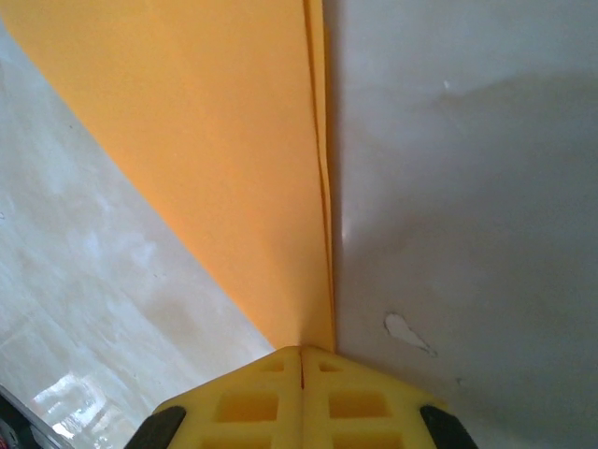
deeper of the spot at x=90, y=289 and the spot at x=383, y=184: The spot at x=90, y=289.
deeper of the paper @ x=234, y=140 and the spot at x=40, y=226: The spot at x=40, y=226.
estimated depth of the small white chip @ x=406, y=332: 7.4 centimetres.
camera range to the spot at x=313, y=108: 6.6 centimetres.
